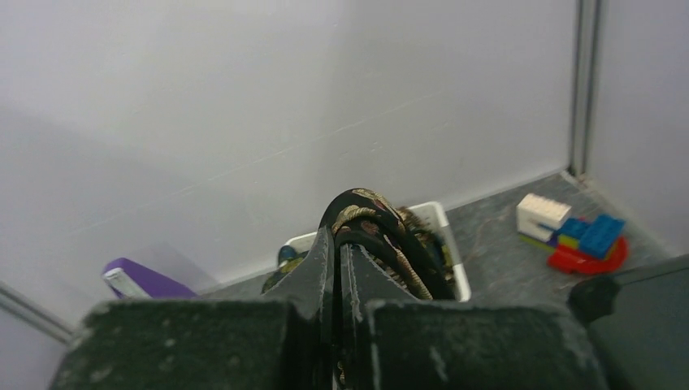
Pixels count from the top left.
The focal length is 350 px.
1. Checking: how far is the point at 36,361 from my camera right now?
(1) 46.0 centimeters (2) 75.3 centimeters
(2)
2. Checking: how far is the point at 628,261 from my camera right now?
(1) 74.1 centimeters (2) 50.3 centimeters
(2)
3. Checking: how far is the point at 517,244 from my camera right now?
(1) 58.8 centimeters (2) 113.5 centimeters
(1)
4. Checking: how far is the point at 205,176 from my camera right now?
(1) 303.9 centimeters (2) 139.0 centimeters (3) 63.5 centimeters
(3)
5. Checking: how far is the point at 617,131 from my camera right now?
(1) 55.0 centimeters (2) 28.3 centimeters
(1)
